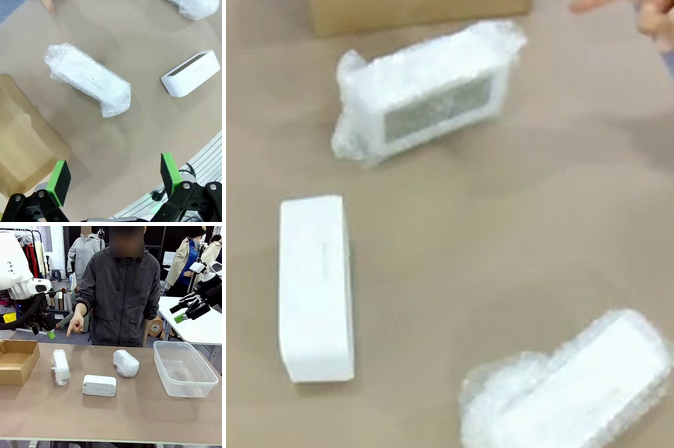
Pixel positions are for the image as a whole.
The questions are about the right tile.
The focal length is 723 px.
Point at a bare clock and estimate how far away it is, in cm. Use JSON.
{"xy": [315, 287], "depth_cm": 50.5}
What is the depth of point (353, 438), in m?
0.52
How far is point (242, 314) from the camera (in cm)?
57.7
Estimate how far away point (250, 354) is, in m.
0.56
